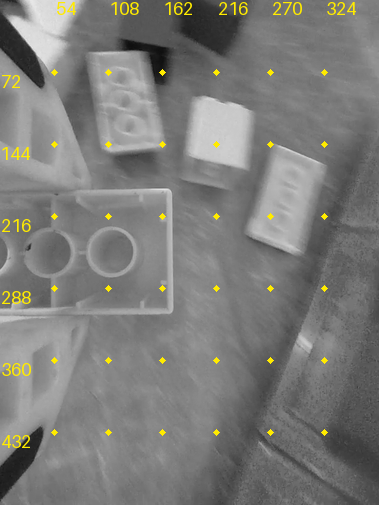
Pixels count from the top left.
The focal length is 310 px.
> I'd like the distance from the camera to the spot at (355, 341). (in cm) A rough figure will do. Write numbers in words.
fifteen centimetres
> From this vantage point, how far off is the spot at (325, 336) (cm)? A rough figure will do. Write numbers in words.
sixteen centimetres
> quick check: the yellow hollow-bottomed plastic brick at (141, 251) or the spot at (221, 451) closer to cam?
the yellow hollow-bottomed plastic brick at (141, 251)
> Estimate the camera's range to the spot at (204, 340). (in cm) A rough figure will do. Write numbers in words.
eighteen centimetres
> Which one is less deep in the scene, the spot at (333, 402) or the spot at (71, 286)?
the spot at (71, 286)
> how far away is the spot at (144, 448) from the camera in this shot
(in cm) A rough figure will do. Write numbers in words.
seventeen centimetres
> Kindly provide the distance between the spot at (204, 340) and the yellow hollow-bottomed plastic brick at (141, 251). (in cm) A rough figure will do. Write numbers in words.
eleven centimetres
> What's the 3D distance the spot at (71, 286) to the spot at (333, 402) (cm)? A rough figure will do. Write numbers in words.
thirteen centimetres
